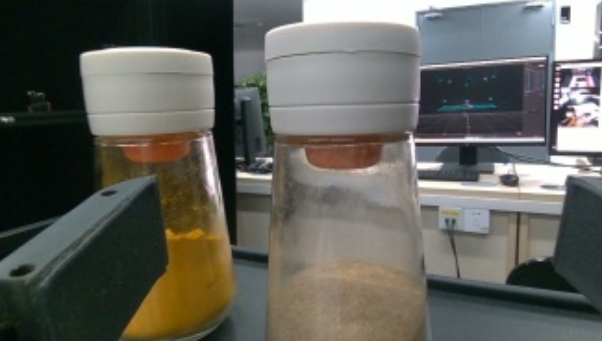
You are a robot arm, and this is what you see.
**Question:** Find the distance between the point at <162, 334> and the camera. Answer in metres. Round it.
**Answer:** about 0.19 metres

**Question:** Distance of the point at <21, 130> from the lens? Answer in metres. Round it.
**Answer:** about 1.21 metres

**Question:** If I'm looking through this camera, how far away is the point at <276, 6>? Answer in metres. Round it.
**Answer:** about 3.58 metres

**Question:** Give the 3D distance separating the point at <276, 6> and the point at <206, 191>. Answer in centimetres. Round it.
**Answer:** about 370 centimetres

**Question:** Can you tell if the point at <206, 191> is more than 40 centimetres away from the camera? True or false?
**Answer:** false

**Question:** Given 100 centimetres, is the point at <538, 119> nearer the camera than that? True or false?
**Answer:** false

